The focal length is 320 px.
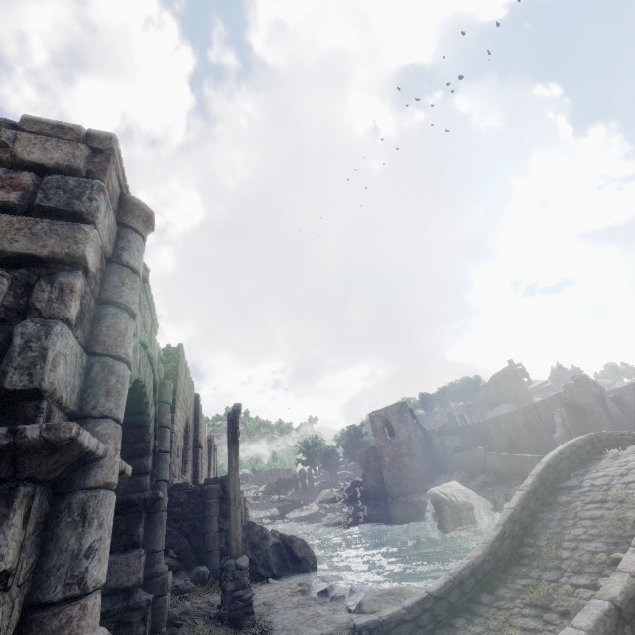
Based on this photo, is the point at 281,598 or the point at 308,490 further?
the point at 308,490

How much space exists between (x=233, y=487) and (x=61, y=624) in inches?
265

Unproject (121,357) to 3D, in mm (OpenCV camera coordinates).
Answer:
(-2146, 440, 3477)

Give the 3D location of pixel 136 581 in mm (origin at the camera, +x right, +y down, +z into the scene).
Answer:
(-3440, 5023, 6031)

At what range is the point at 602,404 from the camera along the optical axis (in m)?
29.1

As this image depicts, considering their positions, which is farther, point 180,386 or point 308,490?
point 308,490

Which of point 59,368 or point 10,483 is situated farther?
point 59,368

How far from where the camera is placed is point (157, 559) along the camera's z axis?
684 cm

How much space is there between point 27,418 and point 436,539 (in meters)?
29.1

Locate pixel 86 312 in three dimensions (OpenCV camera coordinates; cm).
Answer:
(-236, -6, 325)

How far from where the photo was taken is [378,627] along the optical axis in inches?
271

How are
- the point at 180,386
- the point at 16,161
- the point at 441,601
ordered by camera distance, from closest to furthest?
1. the point at 16,161
2. the point at 441,601
3. the point at 180,386

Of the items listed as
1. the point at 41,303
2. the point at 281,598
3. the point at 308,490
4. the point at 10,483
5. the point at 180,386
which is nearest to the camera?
the point at 10,483

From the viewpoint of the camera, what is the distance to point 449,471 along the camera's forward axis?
40.1m

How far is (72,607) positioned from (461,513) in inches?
1133

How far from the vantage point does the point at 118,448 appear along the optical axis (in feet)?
10.4

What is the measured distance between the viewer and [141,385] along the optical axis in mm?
6227

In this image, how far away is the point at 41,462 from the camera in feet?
7.23

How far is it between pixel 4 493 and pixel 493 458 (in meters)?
39.9

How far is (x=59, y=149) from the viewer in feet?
12.1

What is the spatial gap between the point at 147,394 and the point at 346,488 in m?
54.0

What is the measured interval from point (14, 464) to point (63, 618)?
1224 millimetres

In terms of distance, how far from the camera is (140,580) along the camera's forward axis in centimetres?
611
